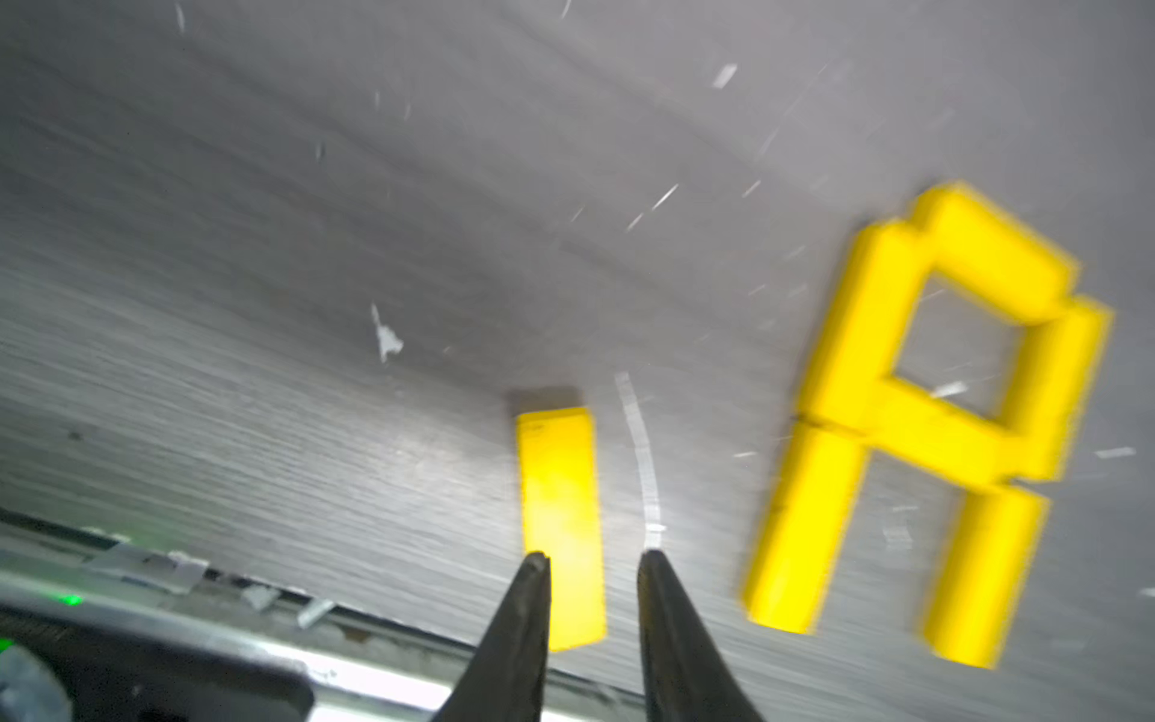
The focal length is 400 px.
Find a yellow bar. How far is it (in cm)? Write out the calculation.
Position in the image: (555, 434)
Edge pixels: (553, 411), (571, 648)
Size in the image = sqrt((571 - 553)^2 + (648 - 411)^2) = 238 px
True size ≈ 8.8 cm
Distance from the camera = focal length * true size / size in the image = 400 * 8.8 / 238 = 14.8 cm
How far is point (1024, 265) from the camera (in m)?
0.196
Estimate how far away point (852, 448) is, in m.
0.180
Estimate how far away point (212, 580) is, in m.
0.148
